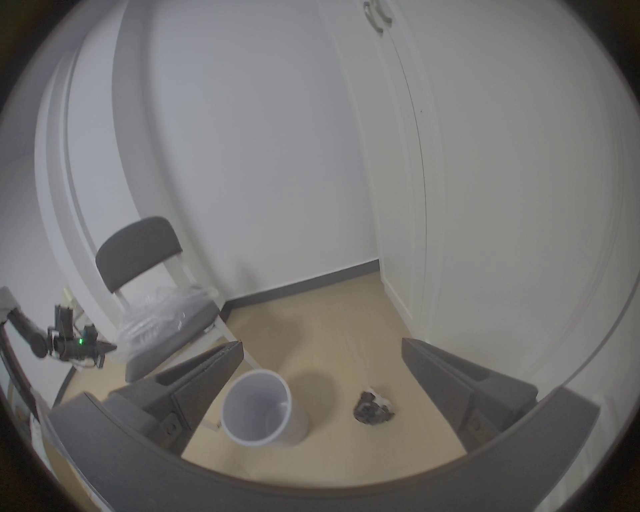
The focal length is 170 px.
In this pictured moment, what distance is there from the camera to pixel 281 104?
0.666 metres

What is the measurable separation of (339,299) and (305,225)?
0.480m

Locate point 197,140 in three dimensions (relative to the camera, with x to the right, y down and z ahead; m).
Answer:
(-0.651, -0.618, 0.689)

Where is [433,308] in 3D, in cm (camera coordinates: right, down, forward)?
(32.3, 14.6, 42.1)

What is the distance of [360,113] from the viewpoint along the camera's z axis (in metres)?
0.497

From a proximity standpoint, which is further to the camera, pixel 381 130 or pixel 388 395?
pixel 388 395

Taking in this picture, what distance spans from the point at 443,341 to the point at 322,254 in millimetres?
777

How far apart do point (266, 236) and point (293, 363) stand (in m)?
0.682

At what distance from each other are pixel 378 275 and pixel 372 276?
36 millimetres

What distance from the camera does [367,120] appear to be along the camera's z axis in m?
0.473

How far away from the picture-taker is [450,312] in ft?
1.128

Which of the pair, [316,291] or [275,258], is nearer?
[275,258]

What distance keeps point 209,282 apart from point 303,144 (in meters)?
1.014

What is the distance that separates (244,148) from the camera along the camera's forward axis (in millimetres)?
747

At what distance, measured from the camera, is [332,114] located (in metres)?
0.708

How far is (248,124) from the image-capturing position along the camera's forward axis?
2.279ft

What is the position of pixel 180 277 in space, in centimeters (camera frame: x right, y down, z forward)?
(-76.1, 11.6, 77.8)

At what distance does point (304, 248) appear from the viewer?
1.018 metres

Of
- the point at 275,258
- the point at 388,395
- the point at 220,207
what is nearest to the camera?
the point at 388,395

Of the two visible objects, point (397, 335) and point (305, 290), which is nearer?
point (397, 335)

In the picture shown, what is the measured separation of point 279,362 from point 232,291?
0.621 meters

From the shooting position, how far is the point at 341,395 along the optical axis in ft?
1.759

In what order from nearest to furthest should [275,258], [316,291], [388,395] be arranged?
[388,395]
[275,258]
[316,291]
